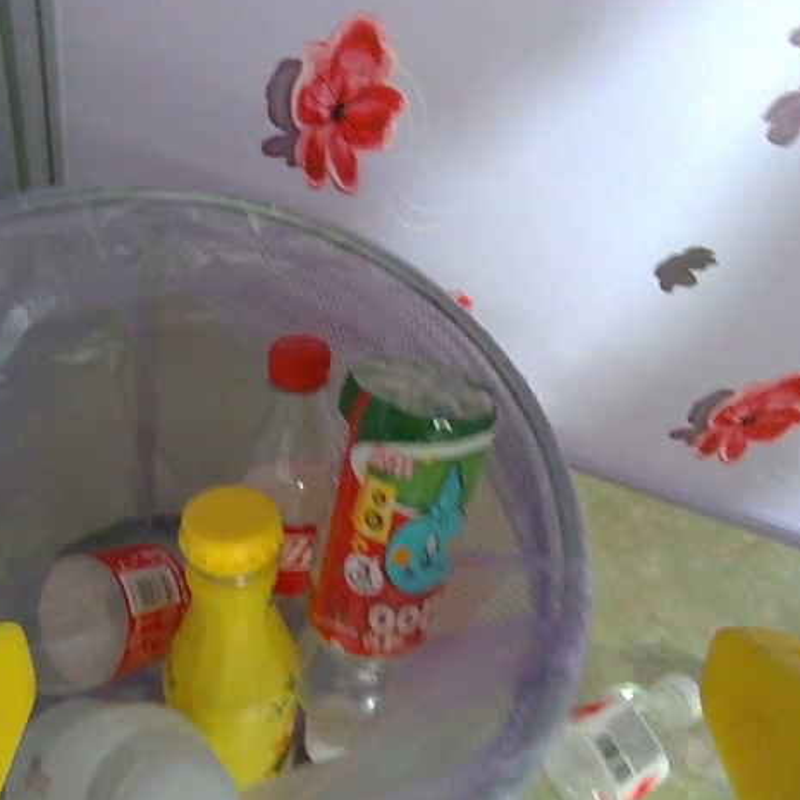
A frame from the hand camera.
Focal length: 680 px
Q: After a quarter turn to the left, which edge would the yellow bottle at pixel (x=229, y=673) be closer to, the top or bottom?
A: bottom
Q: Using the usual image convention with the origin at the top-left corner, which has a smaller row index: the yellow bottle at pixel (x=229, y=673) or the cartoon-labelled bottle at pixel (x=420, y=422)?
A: the cartoon-labelled bottle
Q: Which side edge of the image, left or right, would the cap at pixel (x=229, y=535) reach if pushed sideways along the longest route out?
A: right
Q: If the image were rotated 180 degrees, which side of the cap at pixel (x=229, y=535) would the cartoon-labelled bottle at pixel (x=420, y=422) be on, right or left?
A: left
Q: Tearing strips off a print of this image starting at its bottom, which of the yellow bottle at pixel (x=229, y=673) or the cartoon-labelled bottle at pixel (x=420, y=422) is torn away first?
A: the yellow bottle
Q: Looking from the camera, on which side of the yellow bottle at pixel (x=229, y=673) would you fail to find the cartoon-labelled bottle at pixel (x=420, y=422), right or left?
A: left
